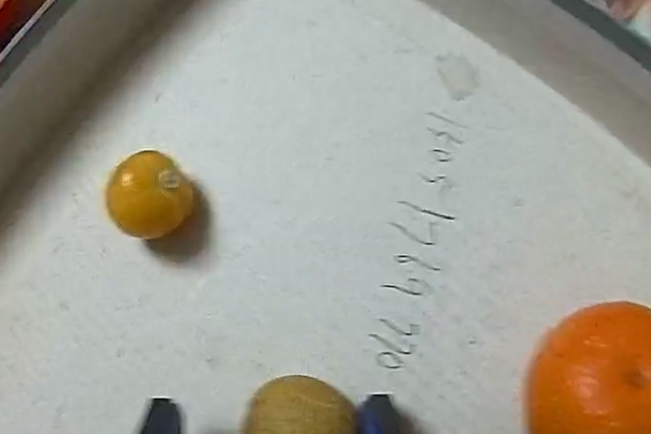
Q: After a horizontal flip (left swapped with right), which half of the image would the orange @ [612, 381] be in, left or right? Return JSON.
A: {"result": "left"}
Q: If a robot sorting these two by position mixed up its rule and ordered them right-to-left instead of left-to-right, which comes first, the orange @ [612, 381] or the yellow cherry tomato @ [148, 195]? Return JSON.
A: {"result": "the orange"}
Q: If the image is split into two equal columns numbered 0 and 1 from the right, which holds the yellow cherry tomato @ [148, 195], column 1 or column 0? Return JSON.
A: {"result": "column 1"}
Q: Flicking between left and right images of a stereo camera here, which would appear to jump less: the orange @ [612, 381] or the yellow cherry tomato @ [148, 195]? Return JSON.
A: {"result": "the yellow cherry tomato"}
